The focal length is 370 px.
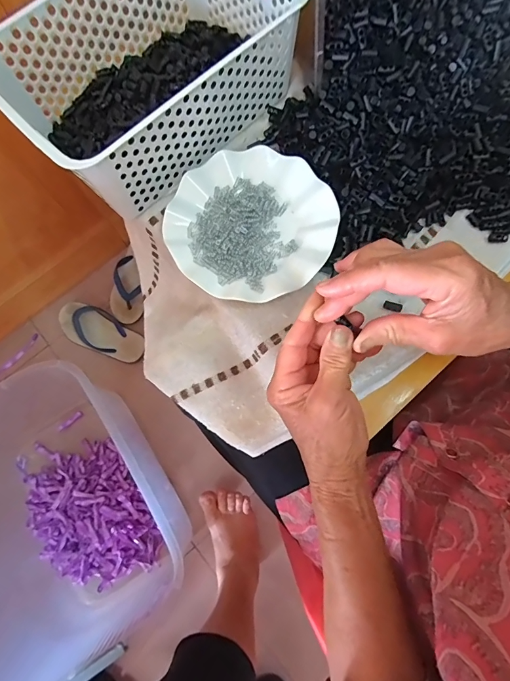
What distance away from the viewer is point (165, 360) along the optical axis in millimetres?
455

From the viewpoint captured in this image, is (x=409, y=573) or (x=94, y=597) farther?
(x=94, y=597)

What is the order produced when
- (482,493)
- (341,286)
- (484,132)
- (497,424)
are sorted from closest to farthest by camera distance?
(341,286) → (482,493) → (497,424) → (484,132)

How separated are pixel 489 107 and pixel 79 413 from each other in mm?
916

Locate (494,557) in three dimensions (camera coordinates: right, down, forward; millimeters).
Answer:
(169, 154, 259)

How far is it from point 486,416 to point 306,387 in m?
0.230

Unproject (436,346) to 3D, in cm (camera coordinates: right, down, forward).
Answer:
(12.4, 0.4, 24.9)

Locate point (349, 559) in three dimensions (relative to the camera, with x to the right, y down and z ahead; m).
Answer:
(0.073, 0.168, 0.281)

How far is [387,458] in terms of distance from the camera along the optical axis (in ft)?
1.349

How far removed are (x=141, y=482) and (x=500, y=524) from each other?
50.6cm

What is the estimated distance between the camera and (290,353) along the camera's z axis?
11.57 inches

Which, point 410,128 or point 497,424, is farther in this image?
point 410,128

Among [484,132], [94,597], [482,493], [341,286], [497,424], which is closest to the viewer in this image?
[341,286]

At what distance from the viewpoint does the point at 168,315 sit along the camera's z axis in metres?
0.493

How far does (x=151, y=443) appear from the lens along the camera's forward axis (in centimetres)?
84.9

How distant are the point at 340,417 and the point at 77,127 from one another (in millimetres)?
450

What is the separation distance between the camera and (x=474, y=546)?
268mm

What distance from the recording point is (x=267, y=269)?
399mm

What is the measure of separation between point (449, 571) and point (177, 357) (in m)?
0.331

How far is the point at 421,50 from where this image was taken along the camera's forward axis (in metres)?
0.407

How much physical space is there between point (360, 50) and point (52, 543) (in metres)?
0.980

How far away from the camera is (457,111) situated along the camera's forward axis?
425 mm

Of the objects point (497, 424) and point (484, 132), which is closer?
point (497, 424)
